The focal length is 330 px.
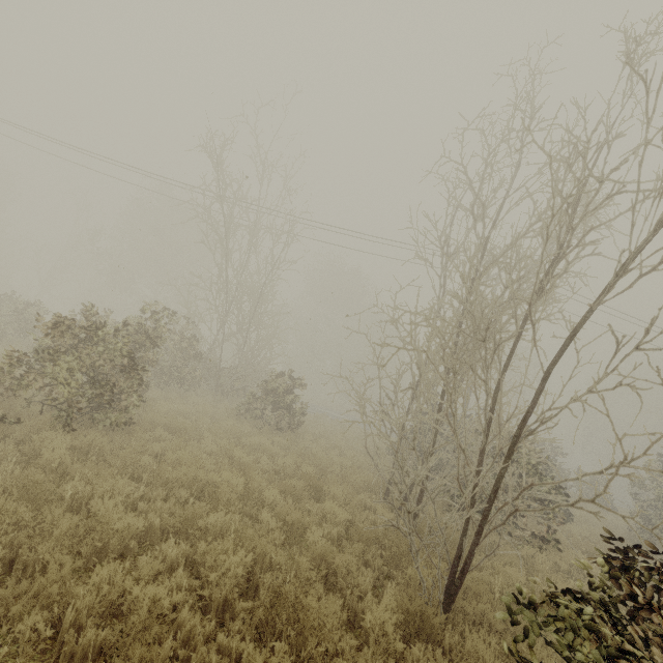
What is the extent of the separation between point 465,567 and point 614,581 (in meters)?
2.05

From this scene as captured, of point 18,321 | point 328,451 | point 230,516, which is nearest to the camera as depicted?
point 230,516

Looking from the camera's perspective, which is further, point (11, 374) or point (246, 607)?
point (11, 374)

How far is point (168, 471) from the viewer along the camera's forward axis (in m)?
6.24

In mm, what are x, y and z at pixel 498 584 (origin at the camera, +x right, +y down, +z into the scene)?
(2914, 4411, 5773)

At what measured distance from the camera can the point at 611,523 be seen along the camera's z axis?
17.4m

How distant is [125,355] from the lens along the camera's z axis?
7465 millimetres

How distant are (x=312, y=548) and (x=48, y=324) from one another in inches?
257

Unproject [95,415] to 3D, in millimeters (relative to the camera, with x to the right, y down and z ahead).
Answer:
(-5518, 1977, 7762)

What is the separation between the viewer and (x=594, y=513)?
3.27m

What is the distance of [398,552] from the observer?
6059mm

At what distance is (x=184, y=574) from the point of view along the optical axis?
4.09m

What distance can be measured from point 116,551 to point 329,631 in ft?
9.57

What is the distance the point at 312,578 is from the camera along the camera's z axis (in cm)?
469

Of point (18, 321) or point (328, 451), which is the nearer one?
point (328, 451)

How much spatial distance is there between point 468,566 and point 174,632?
3.77m

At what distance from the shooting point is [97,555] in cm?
426

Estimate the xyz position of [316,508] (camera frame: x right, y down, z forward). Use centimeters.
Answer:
(-33, 391, 734)

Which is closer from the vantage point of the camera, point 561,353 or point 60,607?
point 60,607

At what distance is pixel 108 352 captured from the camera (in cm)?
754

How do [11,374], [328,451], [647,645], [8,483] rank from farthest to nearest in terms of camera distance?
[328,451] > [11,374] > [8,483] > [647,645]

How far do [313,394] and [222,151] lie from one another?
32.6m
